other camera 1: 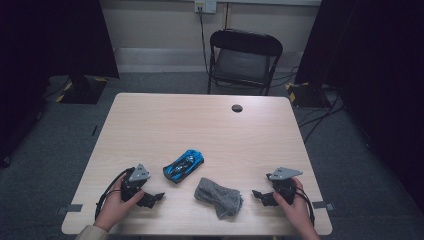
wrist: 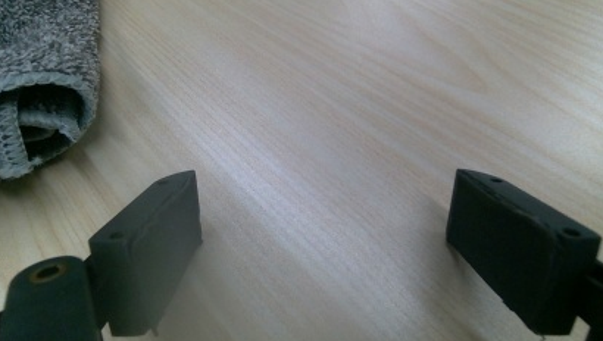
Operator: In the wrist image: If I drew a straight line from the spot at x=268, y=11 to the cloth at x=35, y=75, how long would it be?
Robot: ~4.0 inches
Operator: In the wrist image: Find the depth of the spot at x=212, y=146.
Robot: ~4.6 inches
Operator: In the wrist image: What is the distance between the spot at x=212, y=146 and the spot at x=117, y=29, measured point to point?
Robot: ~3.4 inches
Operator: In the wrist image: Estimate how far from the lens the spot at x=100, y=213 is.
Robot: ~4.1 inches
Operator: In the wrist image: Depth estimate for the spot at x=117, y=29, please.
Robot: ~5.9 inches
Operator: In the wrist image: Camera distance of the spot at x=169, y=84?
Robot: ~5.2 inches
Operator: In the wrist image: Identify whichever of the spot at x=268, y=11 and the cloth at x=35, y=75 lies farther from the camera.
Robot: the spot at x=268, y=11
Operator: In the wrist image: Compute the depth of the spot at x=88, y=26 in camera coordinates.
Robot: ~5.3 inches
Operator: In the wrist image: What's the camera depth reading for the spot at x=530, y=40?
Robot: ~5.7 inches
